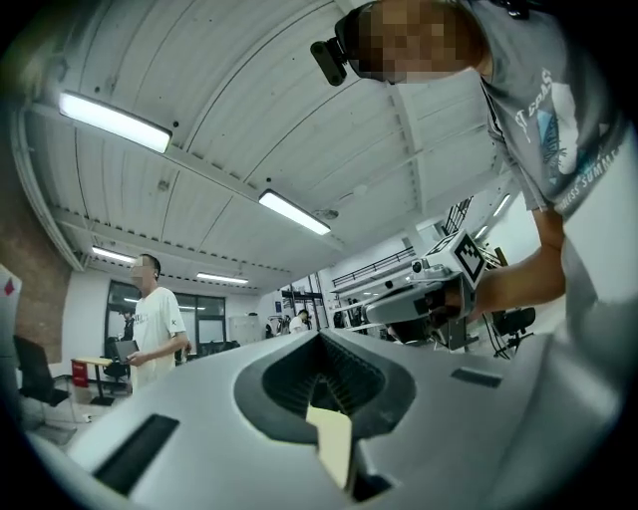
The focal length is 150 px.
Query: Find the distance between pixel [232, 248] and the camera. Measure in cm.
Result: Approx. 272.1cm
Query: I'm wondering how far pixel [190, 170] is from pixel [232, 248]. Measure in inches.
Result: Approx. 70.2in
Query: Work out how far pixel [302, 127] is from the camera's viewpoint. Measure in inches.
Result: Approx. 47.8in
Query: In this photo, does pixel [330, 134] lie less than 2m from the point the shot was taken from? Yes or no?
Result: Yes
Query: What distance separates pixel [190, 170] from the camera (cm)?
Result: Approx. 115.1cm
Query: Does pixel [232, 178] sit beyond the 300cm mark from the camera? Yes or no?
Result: No
